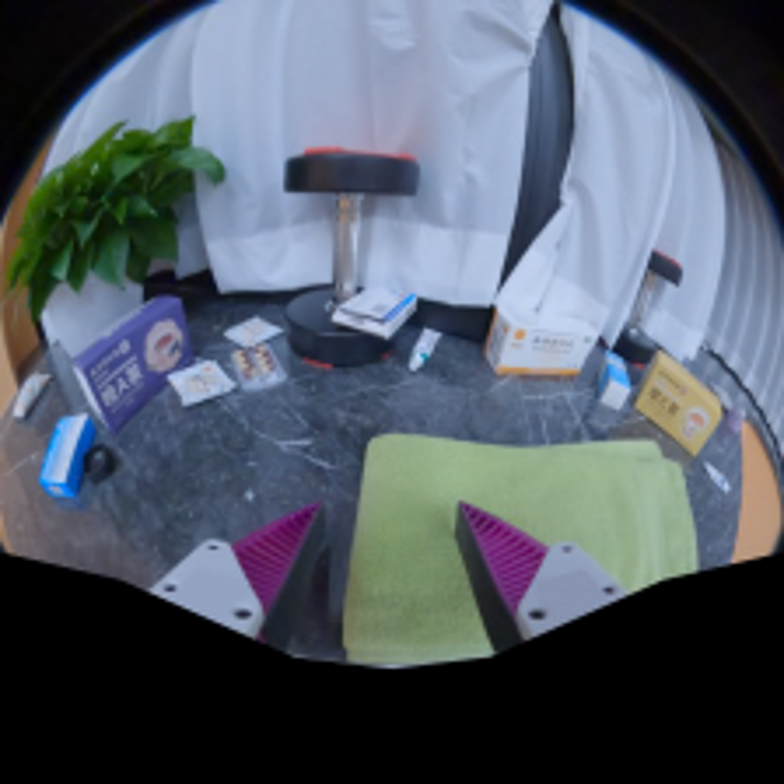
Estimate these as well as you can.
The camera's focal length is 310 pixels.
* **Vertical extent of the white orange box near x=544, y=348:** 0.078 m
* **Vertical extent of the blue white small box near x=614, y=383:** 0.044 m
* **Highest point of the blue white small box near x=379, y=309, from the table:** 0.077 m
